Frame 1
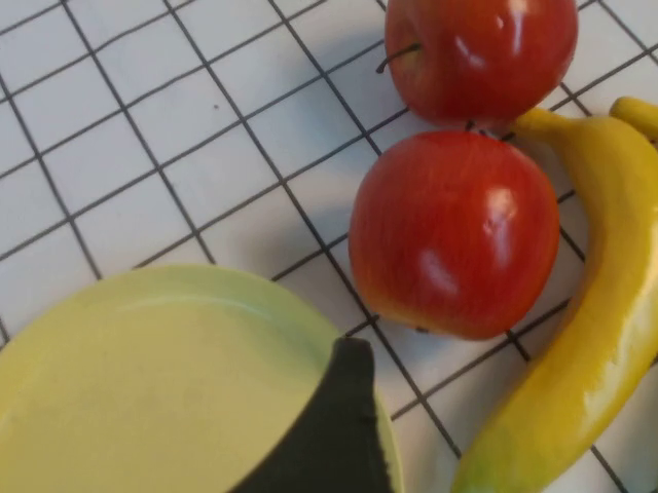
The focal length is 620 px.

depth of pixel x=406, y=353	272 millimeters.
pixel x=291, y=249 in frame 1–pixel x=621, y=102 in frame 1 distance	163 millimeters.
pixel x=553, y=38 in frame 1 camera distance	236 millimeters.
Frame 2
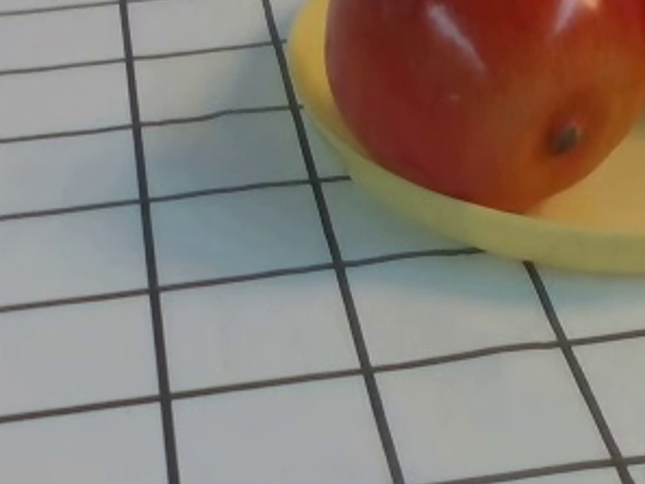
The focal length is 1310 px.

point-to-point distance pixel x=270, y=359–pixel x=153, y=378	27 millimeters.
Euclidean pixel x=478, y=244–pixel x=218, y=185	77 millimeters.
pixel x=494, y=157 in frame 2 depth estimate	305 millimeters.
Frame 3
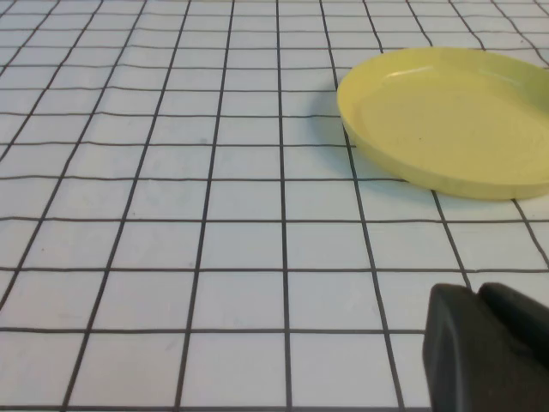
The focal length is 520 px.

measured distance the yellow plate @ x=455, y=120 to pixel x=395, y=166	87 millimeters.
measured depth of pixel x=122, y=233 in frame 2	341 millimeters.
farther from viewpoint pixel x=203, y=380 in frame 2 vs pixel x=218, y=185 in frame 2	Pixel x=218, y=185 in frame 2.
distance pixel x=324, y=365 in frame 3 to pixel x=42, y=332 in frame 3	132 millimeters.
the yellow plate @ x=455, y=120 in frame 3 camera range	375 millimeters.
